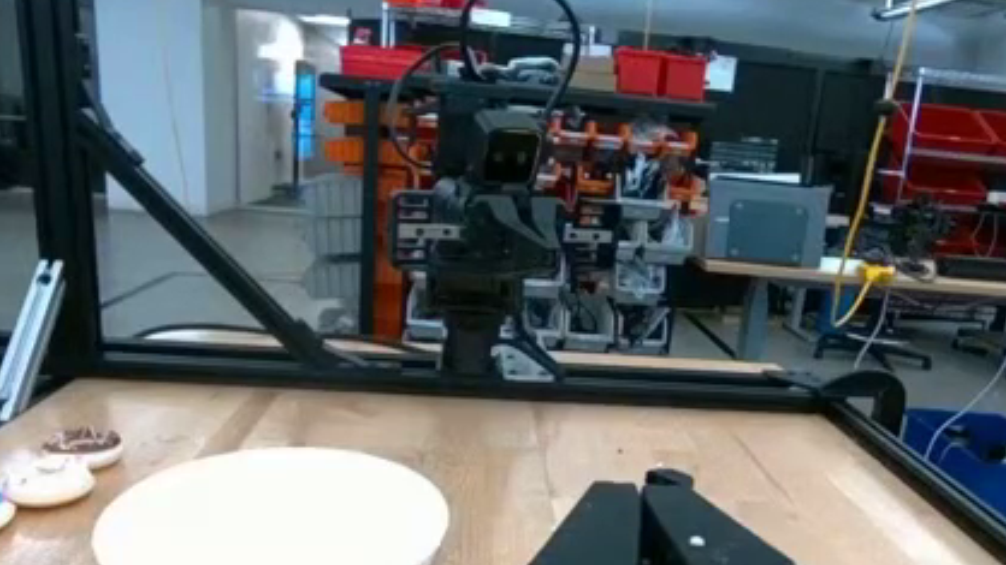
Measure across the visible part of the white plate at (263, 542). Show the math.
Actual span ~ 18.1 cm
Edges: (92, 540), (441, 540)
Span in pixels = 441 - 92 = 349 px
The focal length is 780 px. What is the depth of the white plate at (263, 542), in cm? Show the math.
Distance = focal length * actual span / span in pixels = 780 * 18.1 / 349 = 40.5 cm
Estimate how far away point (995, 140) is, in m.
3.439
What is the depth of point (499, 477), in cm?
57.4
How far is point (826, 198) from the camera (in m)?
2.194
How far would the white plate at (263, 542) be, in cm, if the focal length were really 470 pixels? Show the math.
Distance = focal length * actual span / span in pixels = 470 * 18.1 / 349 = 24.4 cm
